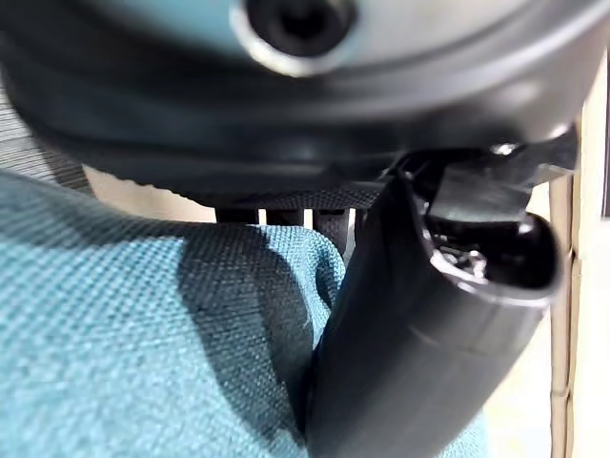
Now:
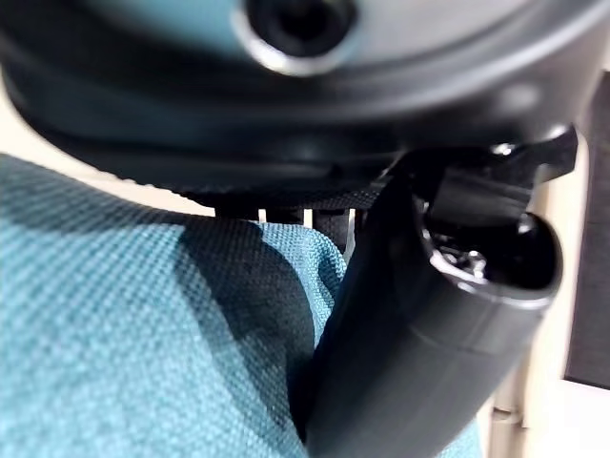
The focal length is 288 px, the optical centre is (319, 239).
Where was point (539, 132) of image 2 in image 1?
on the gripper
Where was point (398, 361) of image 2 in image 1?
on the gripper
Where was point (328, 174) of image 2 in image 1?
on the gripper
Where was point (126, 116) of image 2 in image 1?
on the gripper
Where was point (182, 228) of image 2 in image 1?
on the gripper
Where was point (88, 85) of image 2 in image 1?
on the gripper
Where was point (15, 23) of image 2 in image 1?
on the gripper
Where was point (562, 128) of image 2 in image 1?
on the gripper
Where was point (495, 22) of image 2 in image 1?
on the gripper
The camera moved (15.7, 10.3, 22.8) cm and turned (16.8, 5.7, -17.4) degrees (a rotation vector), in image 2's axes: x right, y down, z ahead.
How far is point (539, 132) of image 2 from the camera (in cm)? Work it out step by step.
In image 1: it moves with the camera, so can't triangulate
Estimated depth ≈ 6.1 cm
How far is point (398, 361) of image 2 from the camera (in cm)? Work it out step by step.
In image 1: it moves with the camera, so can't triangulate
Estimated depth ≈ 7.5 cm
